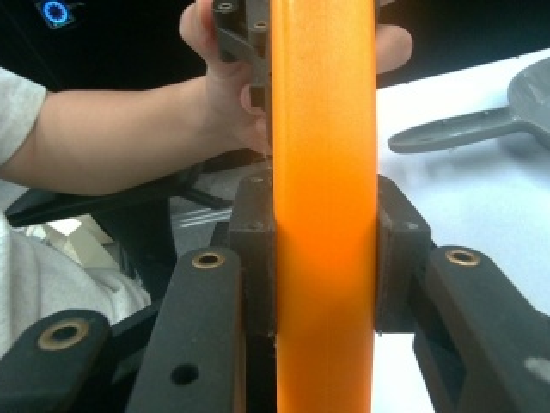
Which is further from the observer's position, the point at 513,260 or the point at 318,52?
the point at 513,260

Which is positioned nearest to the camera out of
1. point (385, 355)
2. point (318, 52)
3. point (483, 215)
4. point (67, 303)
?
point (318, 52)

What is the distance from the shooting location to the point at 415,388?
20.1cm

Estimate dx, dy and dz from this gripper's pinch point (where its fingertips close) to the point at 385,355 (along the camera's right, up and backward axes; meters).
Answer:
(0.053, -0.082, -0.107)

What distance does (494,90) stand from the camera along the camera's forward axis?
1.249 ft

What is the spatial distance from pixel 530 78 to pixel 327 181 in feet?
1.166

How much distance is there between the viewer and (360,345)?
0.083m

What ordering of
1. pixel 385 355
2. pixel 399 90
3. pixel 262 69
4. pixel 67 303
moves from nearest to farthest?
pixel 262 69
pixel 385 355
pixel 67 303
pixel 399 90

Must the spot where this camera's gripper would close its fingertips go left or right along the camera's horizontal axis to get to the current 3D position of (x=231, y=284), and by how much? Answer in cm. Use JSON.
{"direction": "left", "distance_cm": 2.0}

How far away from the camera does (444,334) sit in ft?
0.217

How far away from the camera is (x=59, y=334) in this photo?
60 millimetres

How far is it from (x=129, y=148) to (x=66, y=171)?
78 millimetres

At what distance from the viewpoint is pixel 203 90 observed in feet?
0.883

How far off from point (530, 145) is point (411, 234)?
1.009 feet

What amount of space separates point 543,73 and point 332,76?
0.369 meters

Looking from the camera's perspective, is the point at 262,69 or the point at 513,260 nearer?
the point at 262,69

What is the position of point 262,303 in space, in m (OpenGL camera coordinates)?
(-0.003, -0.020, -0.079)

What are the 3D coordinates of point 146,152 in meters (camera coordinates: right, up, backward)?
(-0.113, 0.048, -0.335)

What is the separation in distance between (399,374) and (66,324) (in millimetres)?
196

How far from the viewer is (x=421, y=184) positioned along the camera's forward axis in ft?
1.036

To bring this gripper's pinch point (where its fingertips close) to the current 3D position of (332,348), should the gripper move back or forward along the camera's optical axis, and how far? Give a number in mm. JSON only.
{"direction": "back", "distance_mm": 30}

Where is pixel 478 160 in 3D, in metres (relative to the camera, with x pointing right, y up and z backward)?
(0.175, 0.039, -0.315)

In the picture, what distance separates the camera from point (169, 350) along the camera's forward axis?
0.164 feet

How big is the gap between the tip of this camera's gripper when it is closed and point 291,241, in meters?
0.035

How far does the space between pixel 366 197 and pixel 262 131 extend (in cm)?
17.0

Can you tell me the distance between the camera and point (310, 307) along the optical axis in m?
0.081

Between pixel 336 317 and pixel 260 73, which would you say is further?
pixel 260 73
